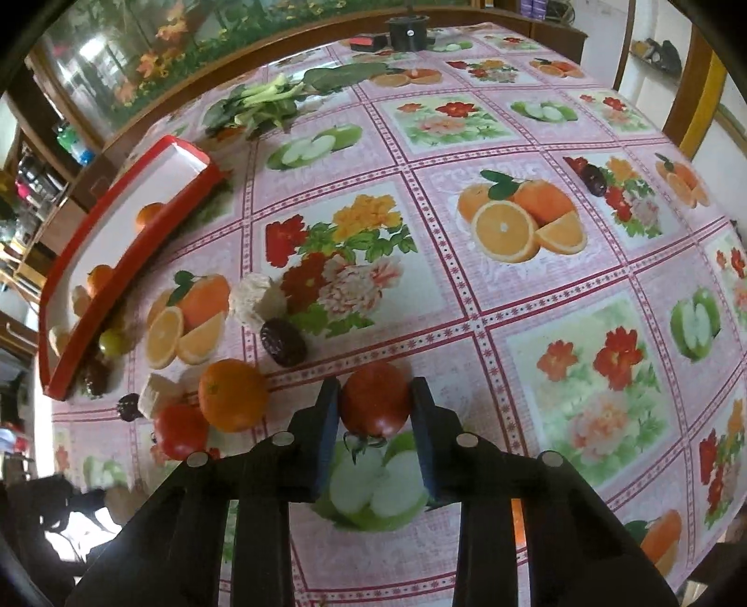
- required jaw opening for the dark fruit at (284, 342): 1.9 cm.
- the dark fruit at (284, 342) / the tomato at (180, 427) distance: 7.4 cm.
- the dark fruit at (284, 342) depth (from camera): 13.2 cm.
